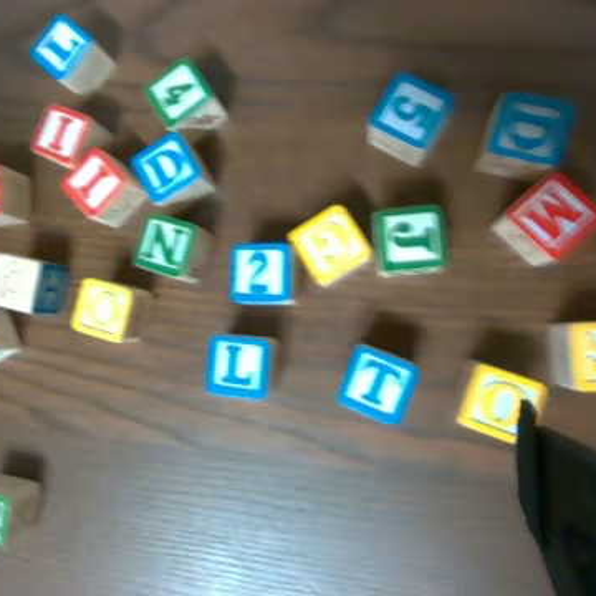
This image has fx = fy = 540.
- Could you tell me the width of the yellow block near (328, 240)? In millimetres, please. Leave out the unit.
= 32
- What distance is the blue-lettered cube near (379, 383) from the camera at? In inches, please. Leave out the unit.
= 10.1
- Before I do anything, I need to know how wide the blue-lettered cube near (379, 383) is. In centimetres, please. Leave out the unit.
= 3.2
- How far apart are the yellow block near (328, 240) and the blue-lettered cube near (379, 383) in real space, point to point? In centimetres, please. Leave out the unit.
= 7.3
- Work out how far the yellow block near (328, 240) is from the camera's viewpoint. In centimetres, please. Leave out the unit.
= 26.6
